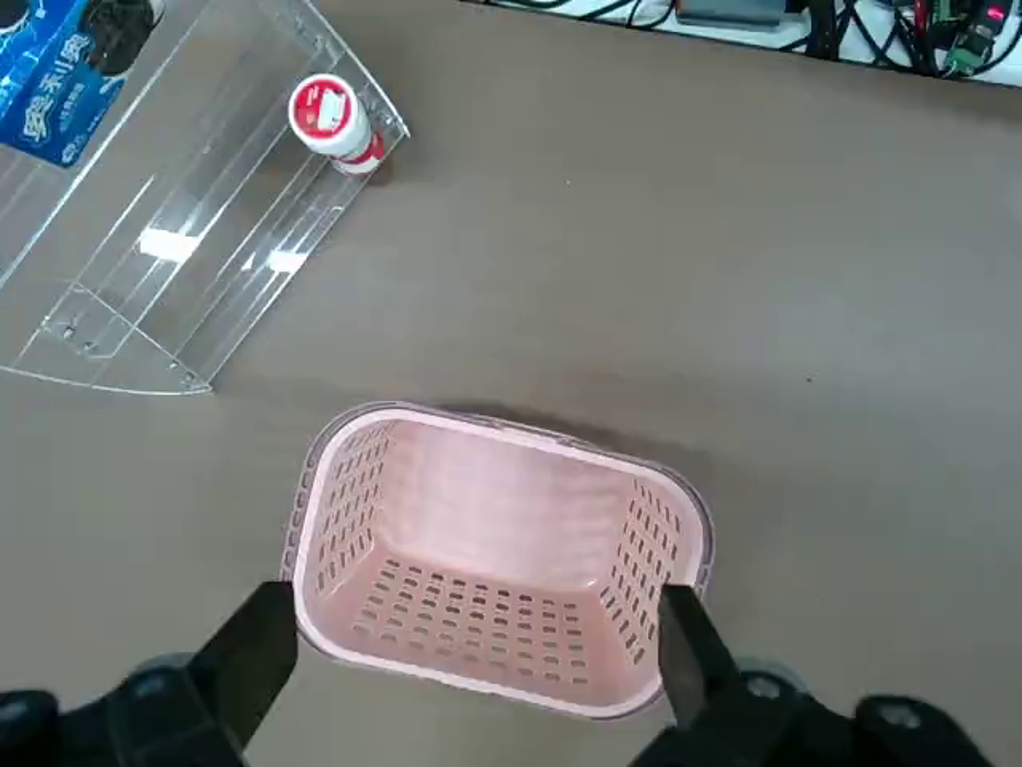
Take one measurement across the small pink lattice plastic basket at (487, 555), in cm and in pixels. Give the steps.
Physical size ≈ 19.2 cm
Edges: (467, 688), (526, 427)
Size in pixels = √((526 − 467)² + (688 − 427)²) = 268 px
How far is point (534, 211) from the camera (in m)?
0.591
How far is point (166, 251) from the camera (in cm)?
58.9
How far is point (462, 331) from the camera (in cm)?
60.2
